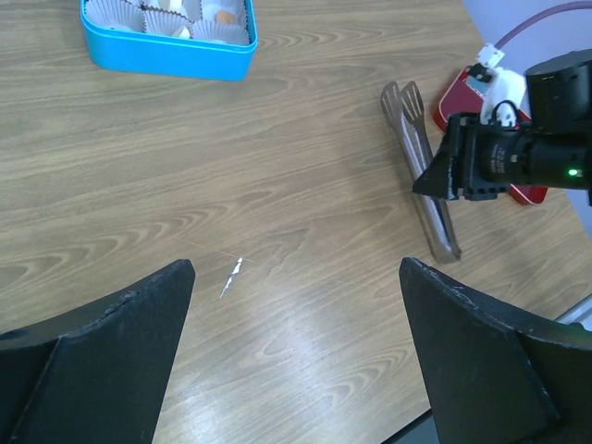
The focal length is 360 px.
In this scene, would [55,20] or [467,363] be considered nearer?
[467,363]

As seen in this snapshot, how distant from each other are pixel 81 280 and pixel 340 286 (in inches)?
10.80

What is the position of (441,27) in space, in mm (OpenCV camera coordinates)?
(266, -368, 667)

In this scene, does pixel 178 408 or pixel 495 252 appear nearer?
pixel 178 408

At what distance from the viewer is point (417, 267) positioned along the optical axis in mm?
130

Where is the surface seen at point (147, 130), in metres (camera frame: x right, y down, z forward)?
(-0.171, -0.106, 0.405)

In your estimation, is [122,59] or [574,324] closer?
[122,59]

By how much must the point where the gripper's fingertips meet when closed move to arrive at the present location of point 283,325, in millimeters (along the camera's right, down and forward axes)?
(-15, 92, 247)

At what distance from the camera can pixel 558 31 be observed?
64.7cm

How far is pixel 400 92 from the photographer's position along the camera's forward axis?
563mm

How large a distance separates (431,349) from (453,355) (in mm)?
17

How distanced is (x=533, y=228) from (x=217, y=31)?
57.1 cm

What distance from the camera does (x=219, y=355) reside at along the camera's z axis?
14.34 inches

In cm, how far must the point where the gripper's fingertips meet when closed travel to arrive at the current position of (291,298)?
26.8

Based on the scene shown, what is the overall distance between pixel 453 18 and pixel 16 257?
789 millimetres

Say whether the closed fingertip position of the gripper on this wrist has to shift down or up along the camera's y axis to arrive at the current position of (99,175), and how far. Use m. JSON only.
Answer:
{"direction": "up", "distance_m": 0.069}

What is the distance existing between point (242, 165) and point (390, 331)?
27.2 cm

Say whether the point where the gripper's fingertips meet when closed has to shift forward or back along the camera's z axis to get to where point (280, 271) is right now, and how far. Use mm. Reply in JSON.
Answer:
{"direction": "forward", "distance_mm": 264}

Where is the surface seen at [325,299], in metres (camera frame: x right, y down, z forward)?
(0.031, 0.087, 0.423)

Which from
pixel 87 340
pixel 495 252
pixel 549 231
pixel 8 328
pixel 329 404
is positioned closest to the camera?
pixel 87 340

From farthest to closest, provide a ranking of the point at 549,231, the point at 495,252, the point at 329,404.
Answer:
the point at 549,231
the point at 495,252
the point at 329,404

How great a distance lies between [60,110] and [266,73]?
0.25 meters

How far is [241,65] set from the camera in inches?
17.35

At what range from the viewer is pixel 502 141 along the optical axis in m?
0.38

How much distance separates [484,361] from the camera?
83 mm

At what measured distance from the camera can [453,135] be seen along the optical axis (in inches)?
16.17

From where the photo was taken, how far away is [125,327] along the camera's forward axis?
3.61 inches
